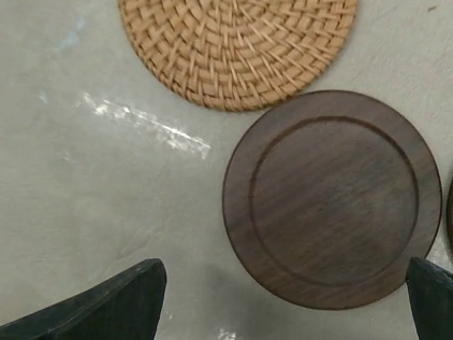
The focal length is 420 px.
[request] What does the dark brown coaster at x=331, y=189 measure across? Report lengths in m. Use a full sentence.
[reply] The physical width of the dark brown coaster at x=331, y=189 comes out to 0.089 m.
